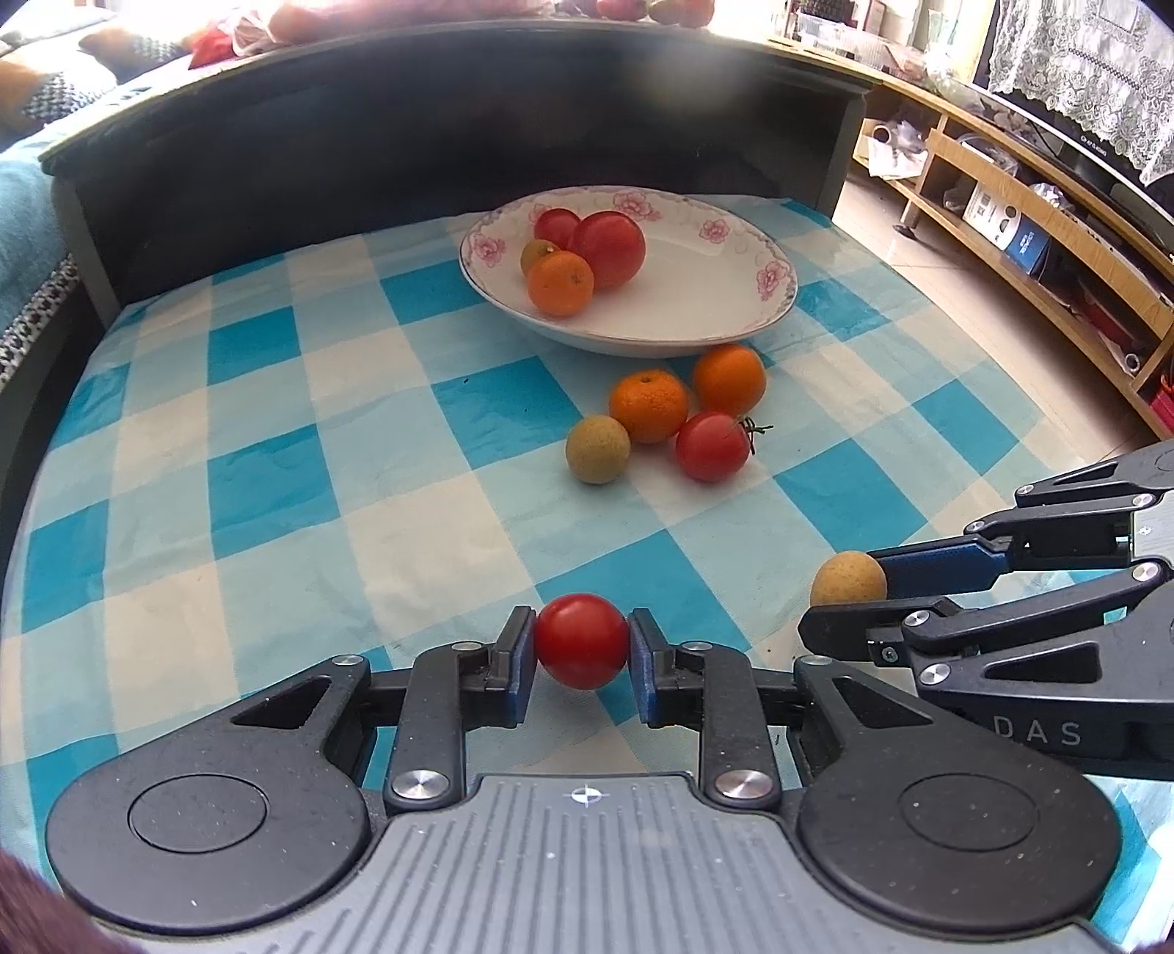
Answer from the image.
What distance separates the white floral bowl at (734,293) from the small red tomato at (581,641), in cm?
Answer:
Straight line: 23.2 cm.
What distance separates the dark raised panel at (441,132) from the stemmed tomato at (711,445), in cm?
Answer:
Straight line: 27.0 cm.
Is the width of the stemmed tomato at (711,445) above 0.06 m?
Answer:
No
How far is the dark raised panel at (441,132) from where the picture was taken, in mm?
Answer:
The depth is 287 mm.
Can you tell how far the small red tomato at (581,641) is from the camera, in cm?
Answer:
It's about 13.5 cm away.
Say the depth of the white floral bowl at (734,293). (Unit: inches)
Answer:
About 11.4 in.
